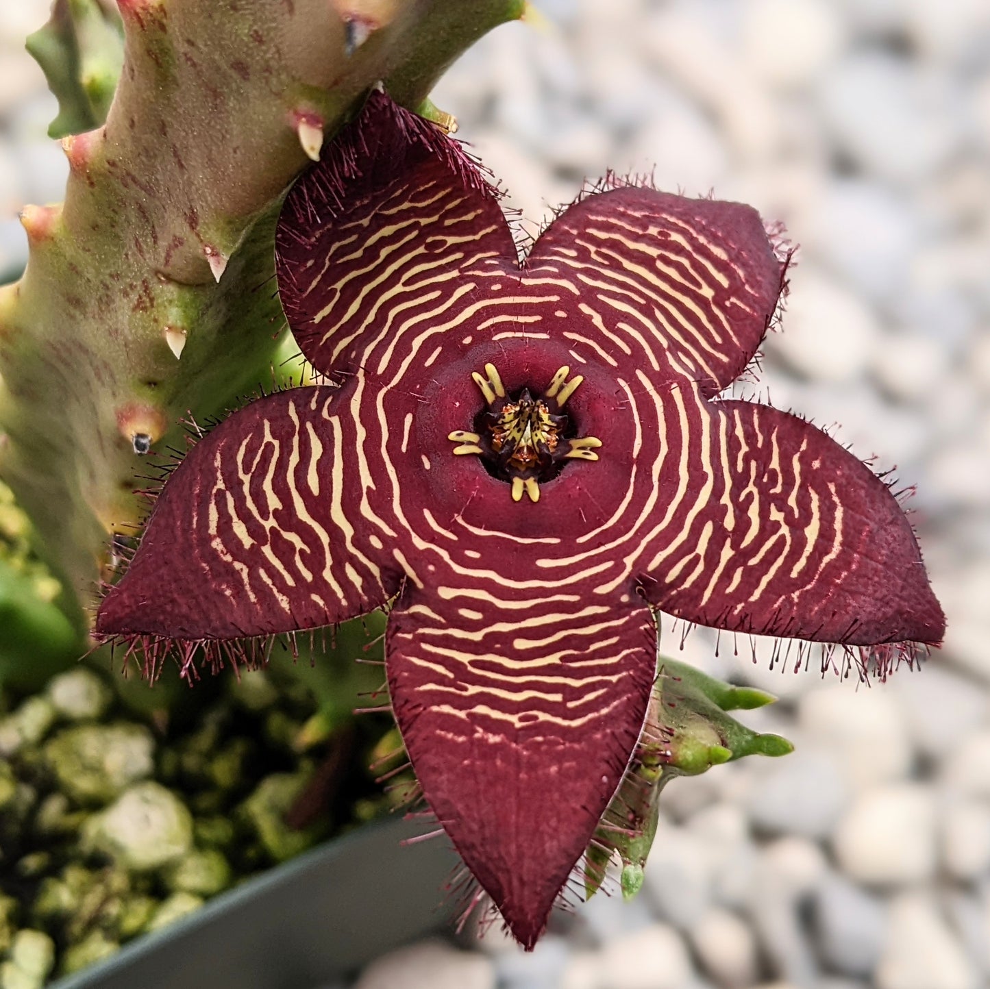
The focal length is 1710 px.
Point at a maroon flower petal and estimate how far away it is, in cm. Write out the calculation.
Pixel: (518, 724)
Opposite edges: (513, 588), (531, 948)
Apparent span = √((531 − 513)² + (948 − 588)²) = 360 px
True span ≈ 1.7 cm
Depth = focal length × true span ÷ apparent span = 1710 × 1.7 ÷ 360 = 8.1 cm
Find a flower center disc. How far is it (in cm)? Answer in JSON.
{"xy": [525, 431], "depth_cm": 8.7}
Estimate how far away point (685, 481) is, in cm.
8.7
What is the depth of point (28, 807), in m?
0.117
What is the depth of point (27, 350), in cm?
9.6
